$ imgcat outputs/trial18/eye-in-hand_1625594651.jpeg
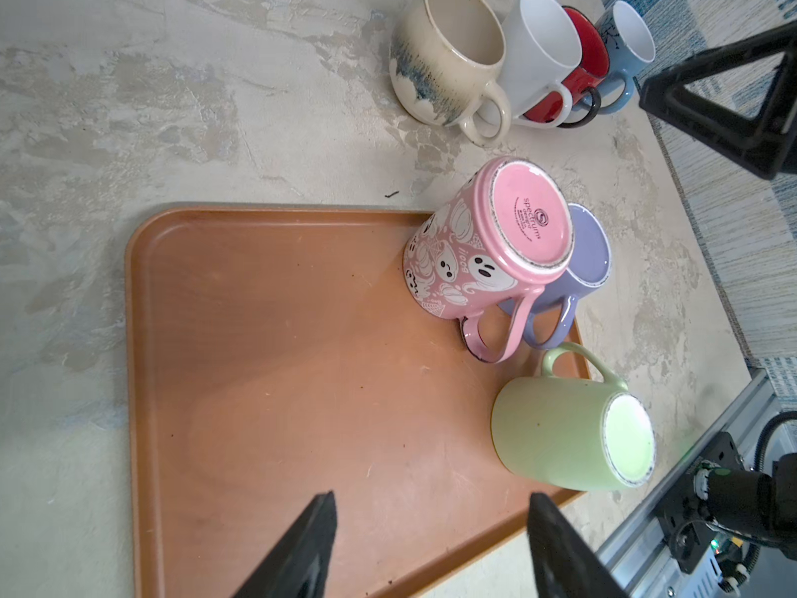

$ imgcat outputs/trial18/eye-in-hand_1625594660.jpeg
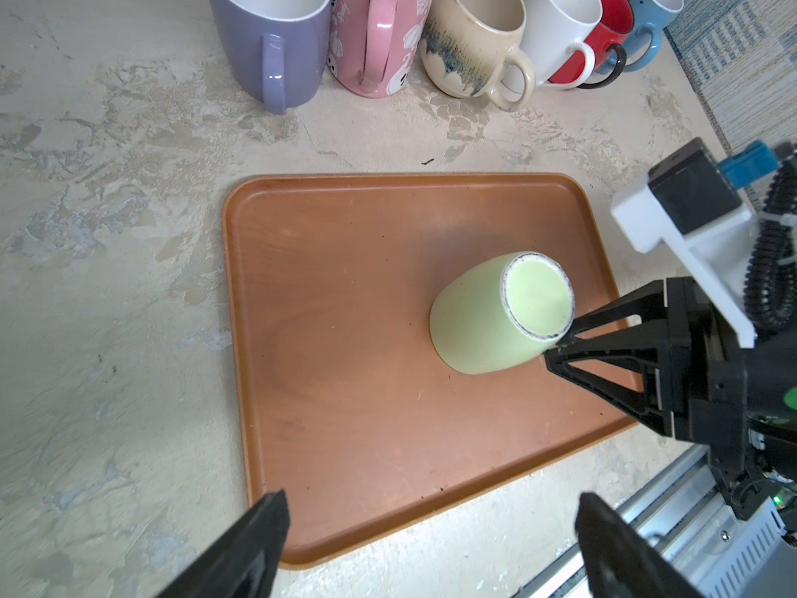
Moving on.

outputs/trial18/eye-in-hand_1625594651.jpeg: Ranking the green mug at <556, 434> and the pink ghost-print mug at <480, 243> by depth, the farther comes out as the green mug.
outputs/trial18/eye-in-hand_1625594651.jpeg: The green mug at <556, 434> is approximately one hundred ten millimetres in width.
